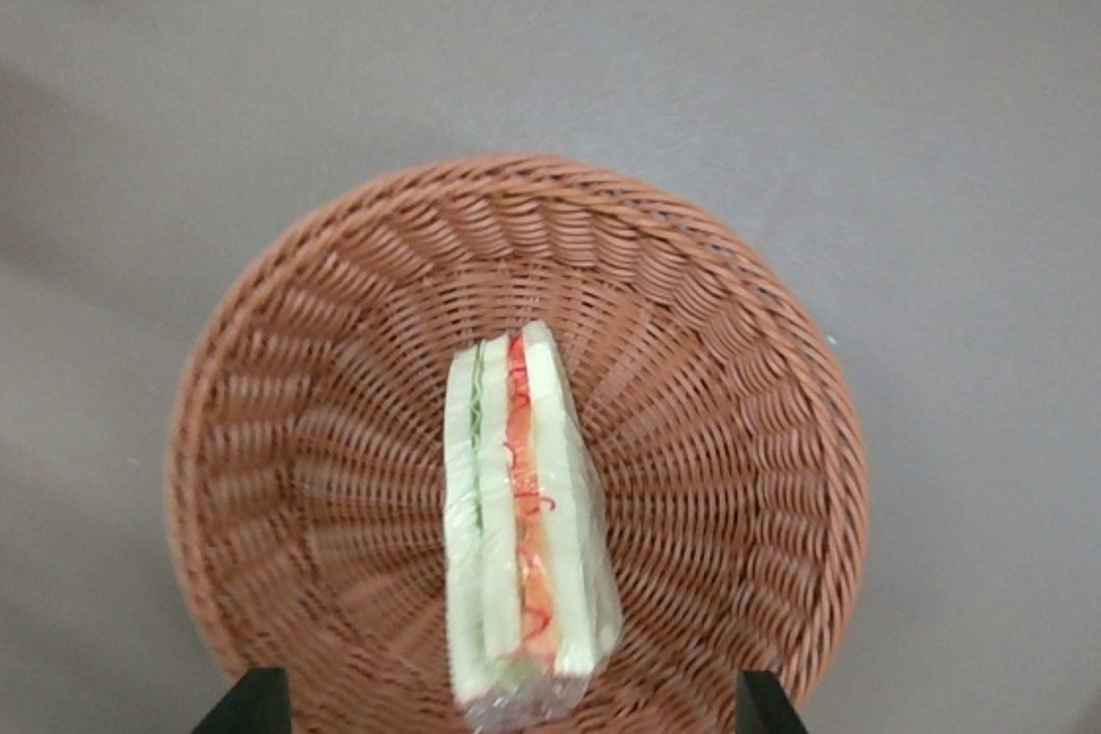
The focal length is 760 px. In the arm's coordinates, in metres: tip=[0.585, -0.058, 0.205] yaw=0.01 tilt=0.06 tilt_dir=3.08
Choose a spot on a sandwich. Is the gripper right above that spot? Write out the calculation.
Sandwich: at (516, 526)
Spot straight below the gripper: (557, 541)
Offset right in the image: about -0.015 m
Offset up in the image: about 0.004 m
Image right, in the arm's axes = (cos(yaw), sin(yaw)) = (cos(0.01), sin(0.01)) = (1.000, 0.010)
Image up, in the arm's axes = (-sin(yaw), cos(yaw)) = (-0.010, 1.000)
Move = offset right * image right + offset up * image up = -0.015 * (1.000, 0.010) + 0.004 * (-0.010, 1.000) = (-0.015, 0.004) m
Goal = tip + move = (0.585, -0.058) + (-0.015, 0.004) = (0.570, -0.054) m
Length of the move = sqrt((-0.015)^2 + 0.004^2) = 0.016 m
Lined up (within 0.02 m)? 0.016 < 0.02, so yes
